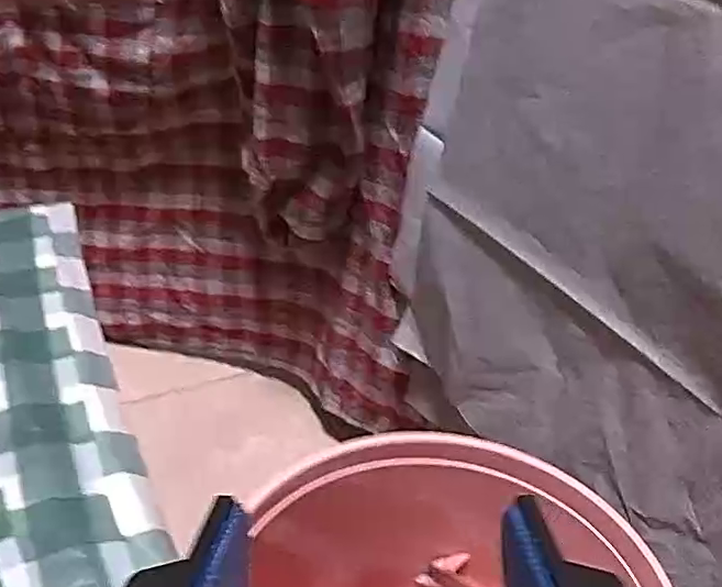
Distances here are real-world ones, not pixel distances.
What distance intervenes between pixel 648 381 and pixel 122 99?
1.631ft

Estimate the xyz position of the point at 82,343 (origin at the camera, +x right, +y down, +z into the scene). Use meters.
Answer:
(-0.150, 0.025, 0.342)

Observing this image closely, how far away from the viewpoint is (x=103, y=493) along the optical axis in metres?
0.270

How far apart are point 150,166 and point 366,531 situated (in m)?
0.435

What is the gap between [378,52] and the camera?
492 millimetres

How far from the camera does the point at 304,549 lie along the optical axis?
37.3 cm

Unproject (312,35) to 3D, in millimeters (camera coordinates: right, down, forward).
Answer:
(-36, -189, 470)

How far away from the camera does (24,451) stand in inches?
10.80

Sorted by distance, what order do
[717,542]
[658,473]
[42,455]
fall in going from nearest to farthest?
1. [42,455]
2. [717,542]
3. [658,473]

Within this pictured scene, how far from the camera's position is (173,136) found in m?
0.625

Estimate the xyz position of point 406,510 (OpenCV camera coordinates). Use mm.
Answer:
(27, 131, 394)

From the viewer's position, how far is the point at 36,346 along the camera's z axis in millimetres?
327

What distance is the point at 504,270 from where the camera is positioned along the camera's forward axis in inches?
17.14

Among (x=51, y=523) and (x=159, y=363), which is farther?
(x=159, y=363)

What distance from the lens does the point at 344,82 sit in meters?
0.476

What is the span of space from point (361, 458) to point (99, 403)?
0.143m

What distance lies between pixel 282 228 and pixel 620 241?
0.330 metres

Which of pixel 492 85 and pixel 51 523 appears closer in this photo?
pixel 51 523

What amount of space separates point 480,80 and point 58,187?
47.5 cm

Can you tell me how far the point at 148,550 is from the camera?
0.830 ft

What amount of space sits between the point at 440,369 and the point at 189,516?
0.965ft

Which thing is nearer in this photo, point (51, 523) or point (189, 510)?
point (51, 523)

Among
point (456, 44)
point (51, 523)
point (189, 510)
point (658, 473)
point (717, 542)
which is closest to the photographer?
point (51, 523)
